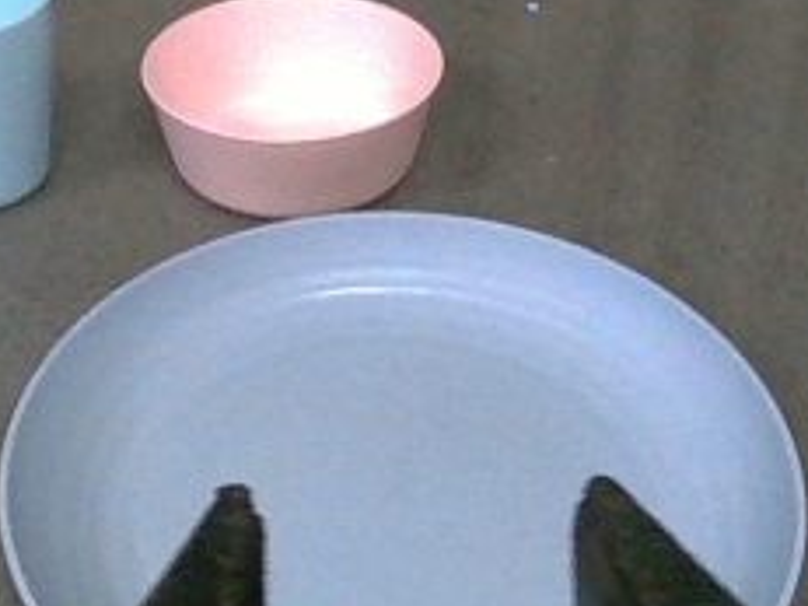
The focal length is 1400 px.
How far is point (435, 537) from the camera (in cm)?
38.9
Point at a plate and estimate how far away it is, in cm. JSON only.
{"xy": [414, 380], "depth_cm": 44.6}
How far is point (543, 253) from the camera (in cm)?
46.4
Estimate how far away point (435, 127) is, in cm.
59.3
